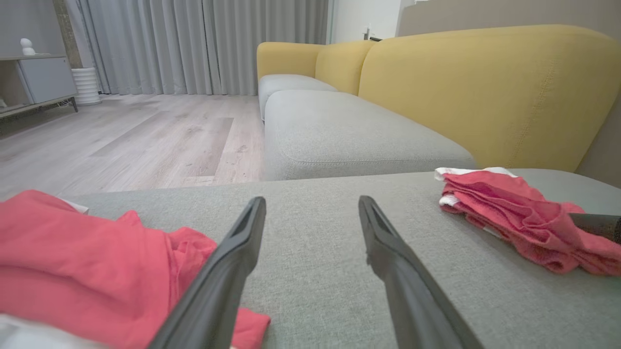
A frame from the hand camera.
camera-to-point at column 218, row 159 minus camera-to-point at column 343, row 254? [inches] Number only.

44

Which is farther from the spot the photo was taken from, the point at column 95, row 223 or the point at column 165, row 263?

point at column 95, row 223

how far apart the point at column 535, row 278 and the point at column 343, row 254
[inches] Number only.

7

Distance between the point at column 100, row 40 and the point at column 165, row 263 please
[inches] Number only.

154

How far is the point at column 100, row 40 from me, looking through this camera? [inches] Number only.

105

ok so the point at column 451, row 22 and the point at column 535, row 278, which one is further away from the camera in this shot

point at column 451, row 22

